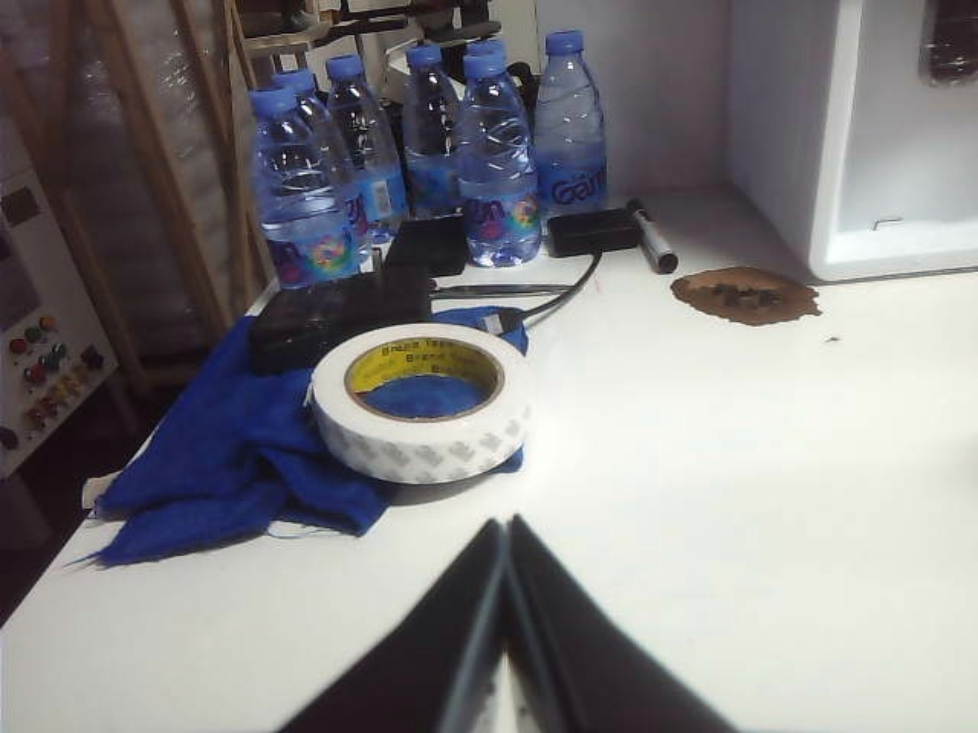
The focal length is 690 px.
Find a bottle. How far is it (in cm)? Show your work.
Location: (300, 213)
Edge pixels: (255, 196), (326, 176)
Size in the image = √((326 - 255)² + (196 - 176)²) = 74 px
Real size ≈ 5.4 cm
Depth = focal length × real size / size in the image = 690 × 5.4 / 74 = 50.4 cm
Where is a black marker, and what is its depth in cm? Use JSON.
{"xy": [657, 248], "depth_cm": 55.4}
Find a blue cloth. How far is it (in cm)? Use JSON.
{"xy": [236, 458], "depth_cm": 37.2}
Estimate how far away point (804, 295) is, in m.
0.484
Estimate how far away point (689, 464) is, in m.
0.354
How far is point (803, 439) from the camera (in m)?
0.360
